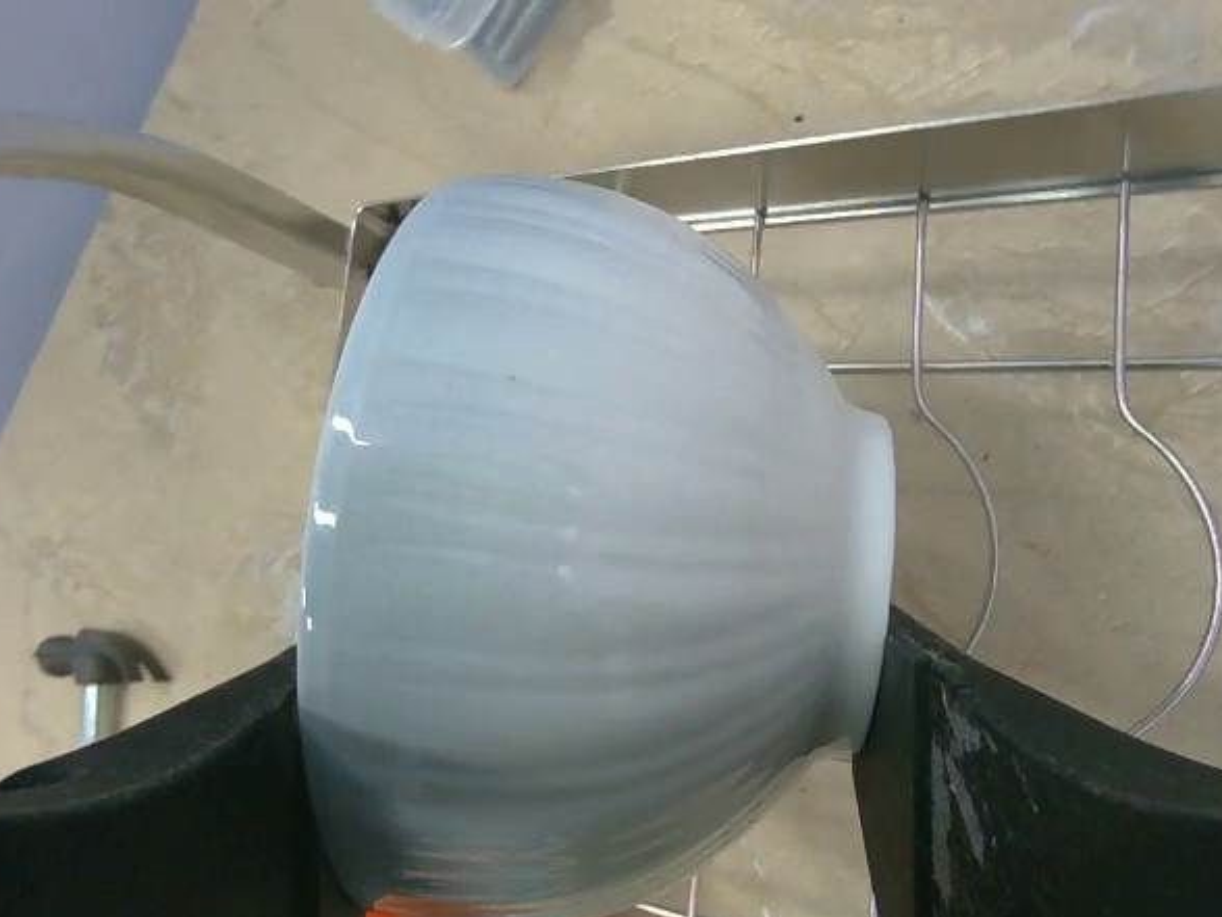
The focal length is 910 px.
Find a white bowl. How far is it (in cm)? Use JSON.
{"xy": [566, 585], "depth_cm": 9.5}
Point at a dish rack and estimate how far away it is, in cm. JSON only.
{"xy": [1171, 364], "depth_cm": 21.0}
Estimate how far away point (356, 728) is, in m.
0.094
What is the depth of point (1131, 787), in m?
0.071
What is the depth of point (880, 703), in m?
0.121
